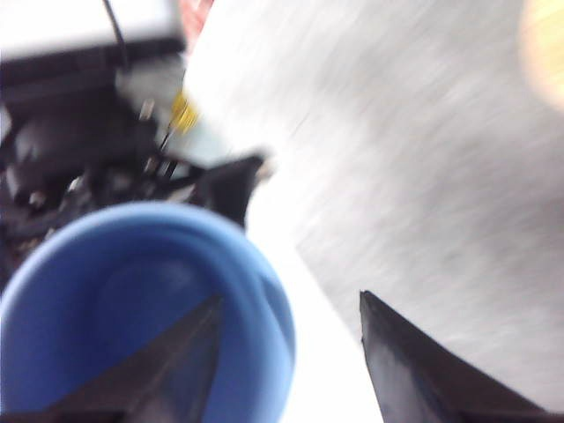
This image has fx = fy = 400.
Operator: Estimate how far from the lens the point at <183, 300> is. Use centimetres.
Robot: Approximately 17.0 centimetres.
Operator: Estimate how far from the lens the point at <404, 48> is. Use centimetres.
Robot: Approximately 33.4 centimetres.
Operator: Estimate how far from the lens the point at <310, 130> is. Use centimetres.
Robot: Approximately 41.3 centimetres.
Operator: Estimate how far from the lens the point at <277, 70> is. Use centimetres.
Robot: Approximately 49.8 centimetres.
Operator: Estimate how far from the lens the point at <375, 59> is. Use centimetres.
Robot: Approximately 35.9 centimetres.
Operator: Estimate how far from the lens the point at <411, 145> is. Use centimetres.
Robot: Approximately 30.5 centimetres.
